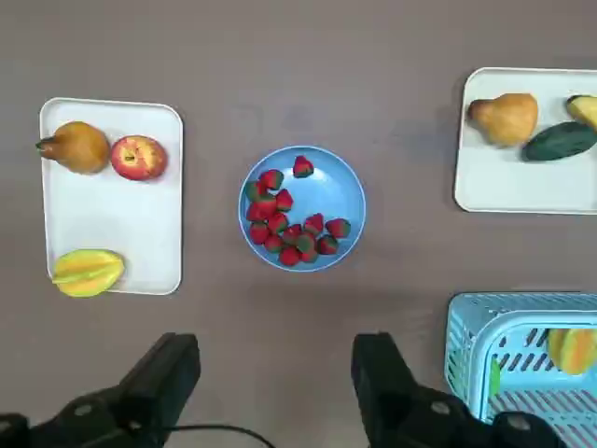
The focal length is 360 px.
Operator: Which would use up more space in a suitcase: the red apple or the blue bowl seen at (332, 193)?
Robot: the blue bowl
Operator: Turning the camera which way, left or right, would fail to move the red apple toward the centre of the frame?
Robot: right
